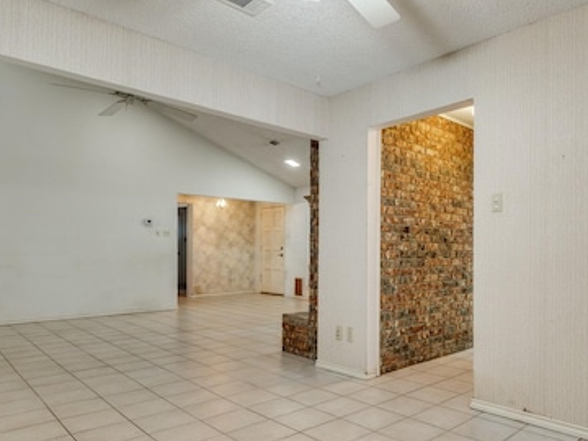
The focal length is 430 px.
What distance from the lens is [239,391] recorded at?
3.56 metres

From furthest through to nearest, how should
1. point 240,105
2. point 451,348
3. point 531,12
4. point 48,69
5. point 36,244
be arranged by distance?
point 36,244
point 451,348
point 240,105
point 48,69
point 531,12

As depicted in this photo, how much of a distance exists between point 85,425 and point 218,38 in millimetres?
2746

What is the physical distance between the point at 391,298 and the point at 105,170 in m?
5.88

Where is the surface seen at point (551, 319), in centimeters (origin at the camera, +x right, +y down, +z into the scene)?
(166, 64, 245)

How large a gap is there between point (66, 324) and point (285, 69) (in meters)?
5.42

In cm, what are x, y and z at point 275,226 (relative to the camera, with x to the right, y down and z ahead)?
(-35, 18, 1118)

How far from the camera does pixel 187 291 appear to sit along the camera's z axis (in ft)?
34.5

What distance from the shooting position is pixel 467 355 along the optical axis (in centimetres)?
440

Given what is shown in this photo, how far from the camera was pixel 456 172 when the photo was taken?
469 centimetres

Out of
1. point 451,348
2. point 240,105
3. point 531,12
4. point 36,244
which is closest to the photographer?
point 531,12

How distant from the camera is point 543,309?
2.50 metres

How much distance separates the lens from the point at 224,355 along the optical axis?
482 cm

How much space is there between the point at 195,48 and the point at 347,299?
7.84ft

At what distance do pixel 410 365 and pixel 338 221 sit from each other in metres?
1.61

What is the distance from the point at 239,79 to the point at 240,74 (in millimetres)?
49

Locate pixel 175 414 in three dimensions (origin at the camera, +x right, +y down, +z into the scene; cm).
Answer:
(-79, 136, 312)

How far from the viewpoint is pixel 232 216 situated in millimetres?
11097

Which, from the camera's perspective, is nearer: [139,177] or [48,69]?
[48,69]

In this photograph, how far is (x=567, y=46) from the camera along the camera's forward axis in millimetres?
2513

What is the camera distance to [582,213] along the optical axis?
2.36m

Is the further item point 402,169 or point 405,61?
point 402,169
